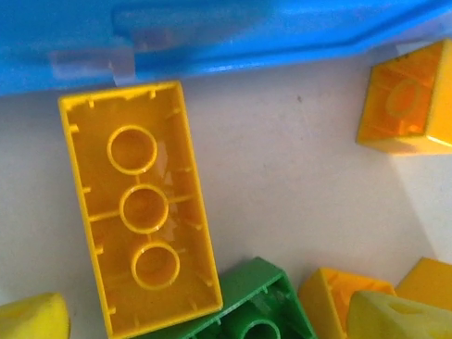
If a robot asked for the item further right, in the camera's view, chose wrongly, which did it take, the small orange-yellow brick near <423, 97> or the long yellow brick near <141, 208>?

the long yellow brick

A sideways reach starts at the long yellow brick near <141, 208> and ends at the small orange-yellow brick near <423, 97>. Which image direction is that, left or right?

right

